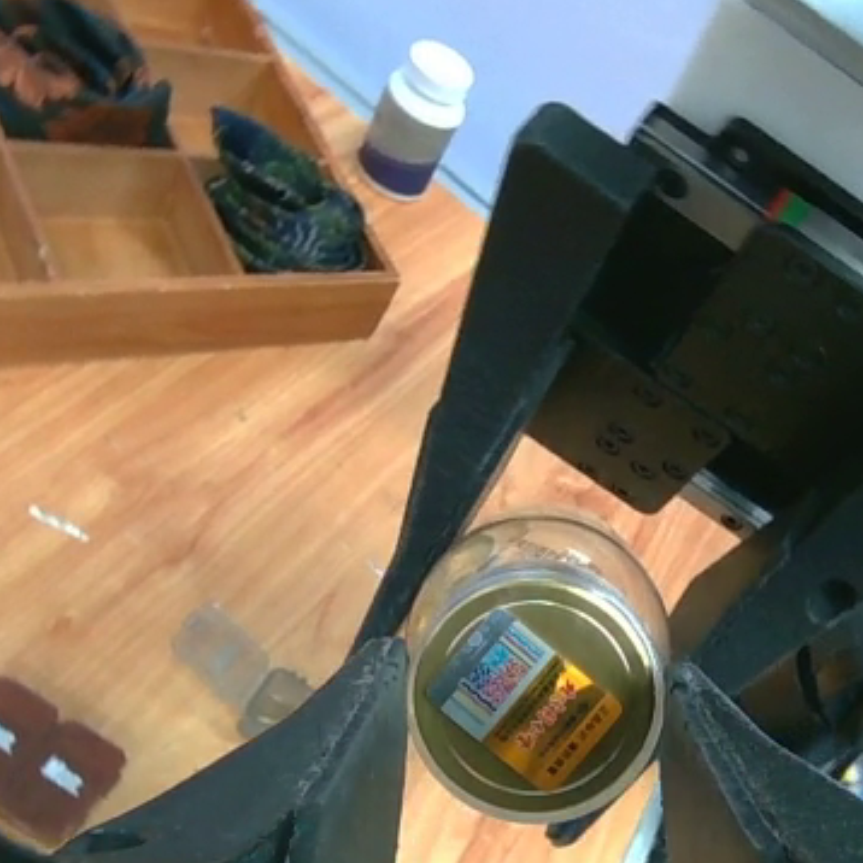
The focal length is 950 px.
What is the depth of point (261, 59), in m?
0.548
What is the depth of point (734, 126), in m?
0.150
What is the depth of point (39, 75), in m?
0.423
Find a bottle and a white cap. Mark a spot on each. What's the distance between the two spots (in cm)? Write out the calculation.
Bottle: at (418, 116), depth: about 57.1 cm
White cap: at (439, 73), depth: about 56.3 cm
Offset in the image plane: about 2.7 cm
Depth offset = 57.1 - 56.3 = 0.8 cm
Total distance = sqrt(offset in the image plane^2 + depth offset^2) = sqrt(2.7^2 + 0.8^2) = 2.8 cm
